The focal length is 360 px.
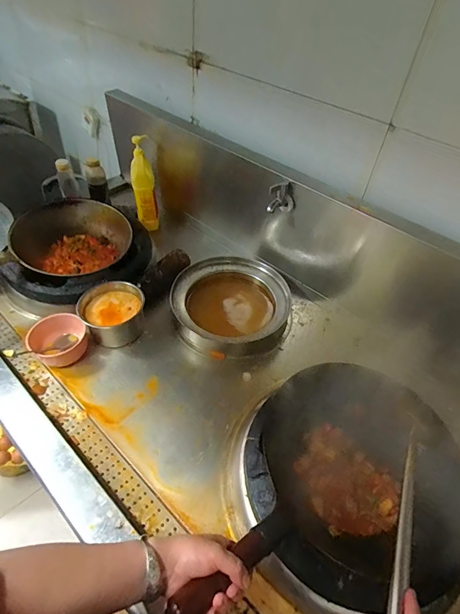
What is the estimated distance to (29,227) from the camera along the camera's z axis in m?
1.008

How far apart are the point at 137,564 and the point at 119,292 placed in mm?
640

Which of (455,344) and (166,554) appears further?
(455,344)

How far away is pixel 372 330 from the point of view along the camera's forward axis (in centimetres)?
93.7

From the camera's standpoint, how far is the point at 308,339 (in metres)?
0.939

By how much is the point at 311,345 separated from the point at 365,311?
18.4 cm

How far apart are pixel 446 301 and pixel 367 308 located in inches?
7.22

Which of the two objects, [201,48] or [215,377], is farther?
[201,48]

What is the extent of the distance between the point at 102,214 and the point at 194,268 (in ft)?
1.196

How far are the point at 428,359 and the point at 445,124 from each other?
0.550m

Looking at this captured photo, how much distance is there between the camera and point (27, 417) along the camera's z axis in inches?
28.86

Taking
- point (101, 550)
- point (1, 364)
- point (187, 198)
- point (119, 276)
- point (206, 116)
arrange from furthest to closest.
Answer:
point (187, 198) > point (206, 116) > point (119, 276) > point (1, 364) > point (101, 550)

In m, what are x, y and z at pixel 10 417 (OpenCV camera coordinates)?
(-0.443, 0.224, 0.726)

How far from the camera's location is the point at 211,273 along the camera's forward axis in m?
1.017

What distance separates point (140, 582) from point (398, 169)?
3.138 ft

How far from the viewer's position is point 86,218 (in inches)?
43.44

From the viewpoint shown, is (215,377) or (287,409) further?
(215,377)

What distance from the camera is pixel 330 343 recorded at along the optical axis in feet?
3.077

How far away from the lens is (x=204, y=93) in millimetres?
1093

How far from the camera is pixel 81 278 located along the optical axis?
3.024 feet

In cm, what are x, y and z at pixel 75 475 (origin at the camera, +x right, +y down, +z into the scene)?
(-27.5, 30.0, 64.1)

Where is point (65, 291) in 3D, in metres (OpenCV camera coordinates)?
(-0.409, -0.039, 0.894)

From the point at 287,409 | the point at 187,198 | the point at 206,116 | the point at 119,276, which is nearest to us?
the point at 287,409
